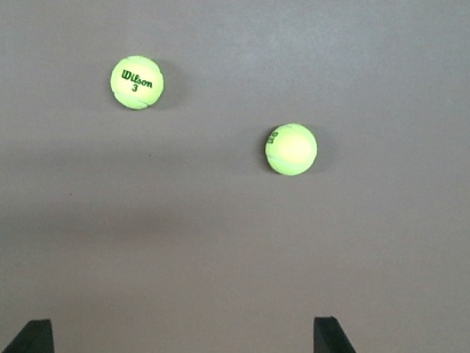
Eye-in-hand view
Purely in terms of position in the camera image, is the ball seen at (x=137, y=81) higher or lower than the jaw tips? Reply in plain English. In the camera image, the ball seen at (x=137, y=81) appears higher than the jaw tips.
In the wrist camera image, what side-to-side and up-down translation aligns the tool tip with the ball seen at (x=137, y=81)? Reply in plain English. About 8.0 centimetres to the left and 11.7 centimetres up.
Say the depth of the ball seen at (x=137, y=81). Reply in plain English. The depth is 55.7 centimetres.
